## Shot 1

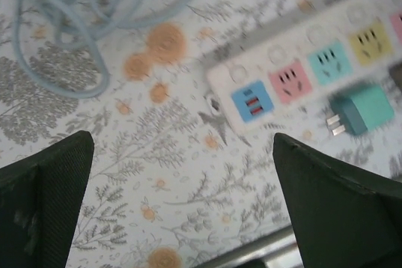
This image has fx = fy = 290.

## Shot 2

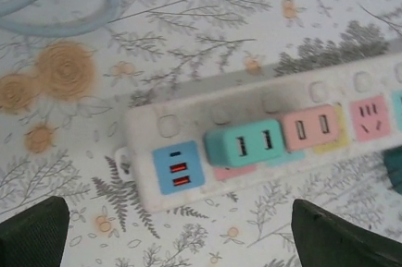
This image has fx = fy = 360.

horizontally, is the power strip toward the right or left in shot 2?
Right.
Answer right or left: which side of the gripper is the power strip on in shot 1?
Right.
